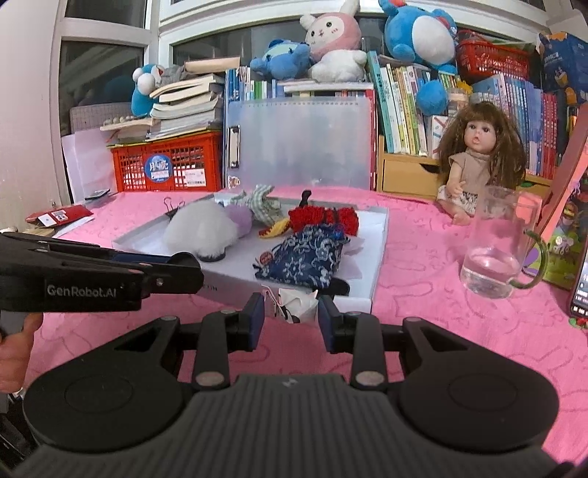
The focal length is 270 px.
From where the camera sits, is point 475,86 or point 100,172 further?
point 100,172

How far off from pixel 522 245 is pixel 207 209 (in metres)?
0.38

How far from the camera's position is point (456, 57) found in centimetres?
50.3

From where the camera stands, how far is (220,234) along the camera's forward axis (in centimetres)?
30.3

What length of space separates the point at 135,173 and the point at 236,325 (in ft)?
2.52

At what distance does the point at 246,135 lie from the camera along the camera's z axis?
0.58 metres

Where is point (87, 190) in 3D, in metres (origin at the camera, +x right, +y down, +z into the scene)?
(-0.575, -0.123, 0.613)

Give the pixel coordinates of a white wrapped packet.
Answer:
(296, 306)

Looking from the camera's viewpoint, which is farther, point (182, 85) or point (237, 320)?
point (182, 85)

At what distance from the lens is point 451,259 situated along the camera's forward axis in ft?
0.98

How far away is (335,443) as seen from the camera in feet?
0.12

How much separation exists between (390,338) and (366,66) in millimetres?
664

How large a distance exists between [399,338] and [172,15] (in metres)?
1.10

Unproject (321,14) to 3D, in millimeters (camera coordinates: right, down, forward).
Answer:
(91, -633, 603)

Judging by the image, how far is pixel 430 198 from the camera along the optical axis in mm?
531

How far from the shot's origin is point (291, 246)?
0.26 m

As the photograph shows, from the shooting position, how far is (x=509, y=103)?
1.404 ft
